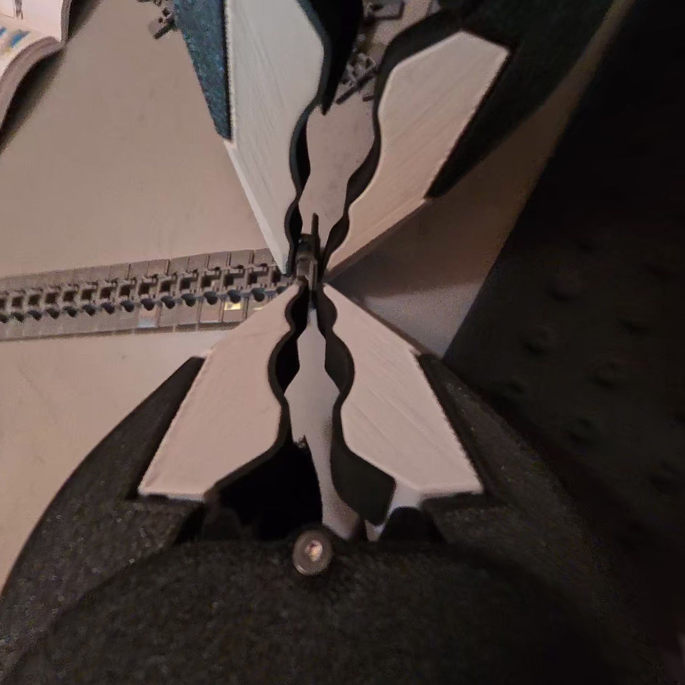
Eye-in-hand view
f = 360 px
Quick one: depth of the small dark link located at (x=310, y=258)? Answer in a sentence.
The camera is 14.7 centimetres from the small dark link located at (x=310, y=258).

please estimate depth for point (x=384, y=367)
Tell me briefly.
Close to 9.3 centimetres.

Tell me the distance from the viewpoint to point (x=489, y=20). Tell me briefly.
Estimated at 7.4 centimetres.

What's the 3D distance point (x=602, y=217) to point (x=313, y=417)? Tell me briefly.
Roughly 13.8 centimetres.

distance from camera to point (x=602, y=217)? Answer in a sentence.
I'd estimate 13.7 centimetres.

